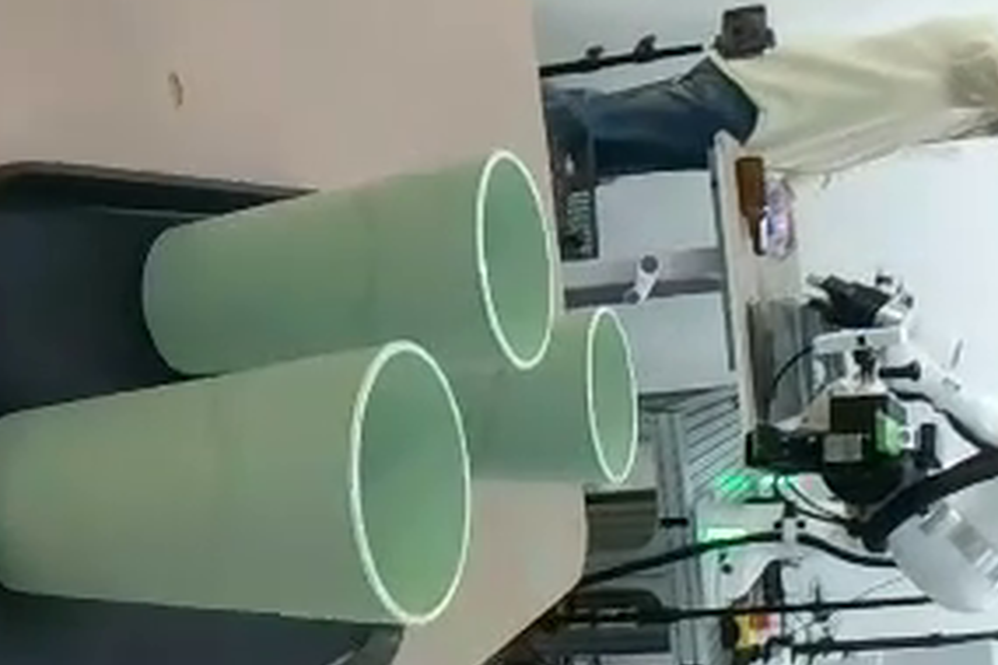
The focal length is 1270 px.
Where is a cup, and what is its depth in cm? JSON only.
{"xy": [299, 488], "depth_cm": 35.1}
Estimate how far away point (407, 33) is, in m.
0.876
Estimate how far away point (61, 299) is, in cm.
46.8
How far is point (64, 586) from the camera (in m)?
0.399
